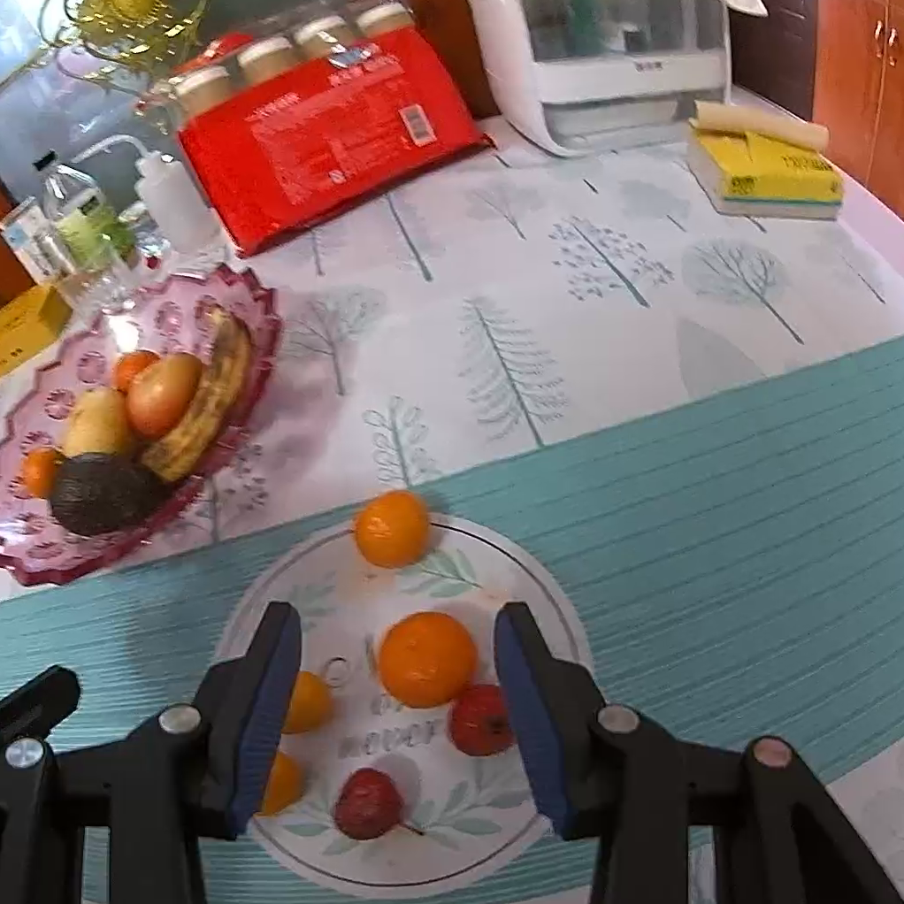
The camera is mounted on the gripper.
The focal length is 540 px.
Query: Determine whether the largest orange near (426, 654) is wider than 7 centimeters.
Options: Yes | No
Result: No
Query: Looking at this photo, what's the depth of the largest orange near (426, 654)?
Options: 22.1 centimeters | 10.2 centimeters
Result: 22.1 centimeters
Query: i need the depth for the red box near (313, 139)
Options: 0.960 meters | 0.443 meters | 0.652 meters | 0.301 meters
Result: 0.443 meters
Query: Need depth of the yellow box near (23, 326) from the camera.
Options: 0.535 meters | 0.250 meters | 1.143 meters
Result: 0.535 meters
